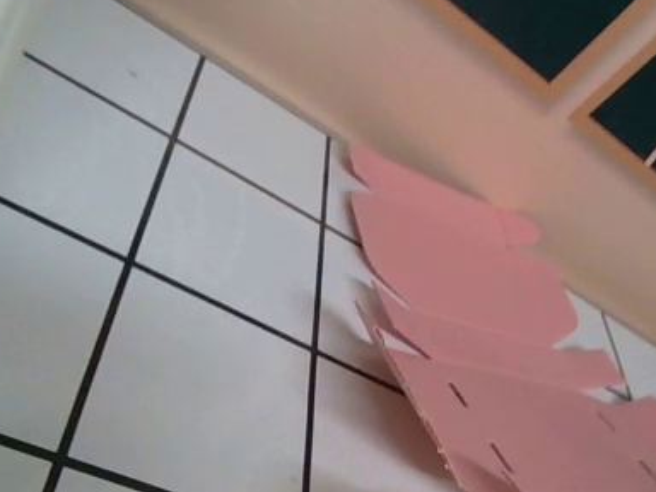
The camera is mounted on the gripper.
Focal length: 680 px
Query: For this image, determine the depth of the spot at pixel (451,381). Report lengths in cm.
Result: 37.0 cm
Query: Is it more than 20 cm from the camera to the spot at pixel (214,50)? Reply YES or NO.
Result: YES
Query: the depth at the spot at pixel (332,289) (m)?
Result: 0.378 m
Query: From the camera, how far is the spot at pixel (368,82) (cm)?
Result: 50.3 cm
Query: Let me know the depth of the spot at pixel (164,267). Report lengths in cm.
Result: 31.3 cm
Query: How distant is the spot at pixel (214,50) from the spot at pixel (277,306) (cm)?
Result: 22.6 cm
